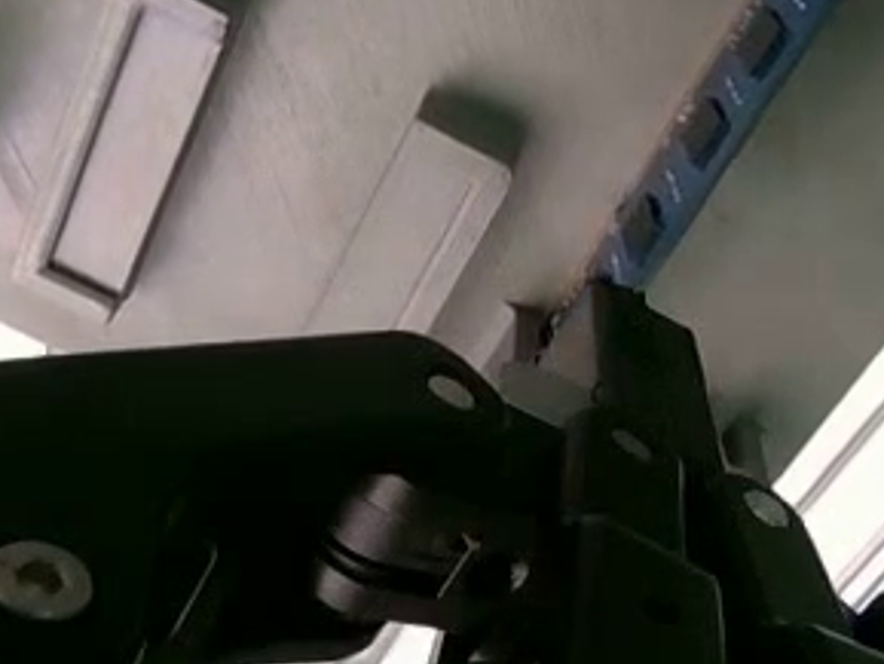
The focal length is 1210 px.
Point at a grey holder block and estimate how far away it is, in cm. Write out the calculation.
Pixel: (163, 38)
Edges: (70, 109), (185, 152)
Apparent size = sqrt((185 - 70)^2 + (152 - 109)^2) = 123 px
Real size: about 1.8 cm
Distance = focal length * real size / apparent size = 1210 * 1.8 / 123 = 17.7 cm
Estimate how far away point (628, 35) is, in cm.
18.6
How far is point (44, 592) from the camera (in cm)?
7.4
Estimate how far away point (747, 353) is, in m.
0.214
